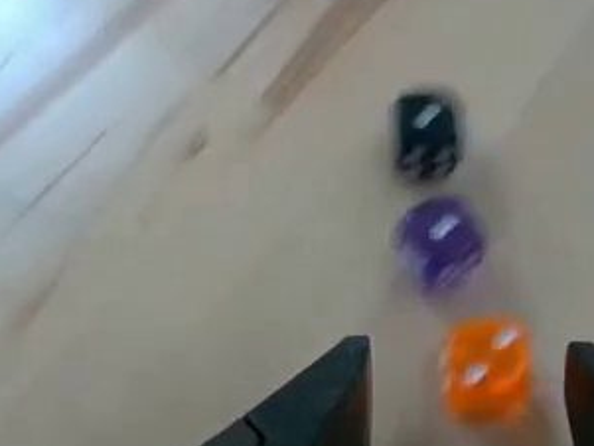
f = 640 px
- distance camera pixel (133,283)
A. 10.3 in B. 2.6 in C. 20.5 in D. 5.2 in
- D
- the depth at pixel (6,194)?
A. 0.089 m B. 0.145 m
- B
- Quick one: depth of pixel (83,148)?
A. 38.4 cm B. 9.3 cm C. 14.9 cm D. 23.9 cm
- C
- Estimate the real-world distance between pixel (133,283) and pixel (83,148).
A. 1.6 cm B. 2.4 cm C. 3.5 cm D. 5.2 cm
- C
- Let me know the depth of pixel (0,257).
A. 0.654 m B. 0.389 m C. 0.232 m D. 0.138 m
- D
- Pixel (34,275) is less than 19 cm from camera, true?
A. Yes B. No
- A
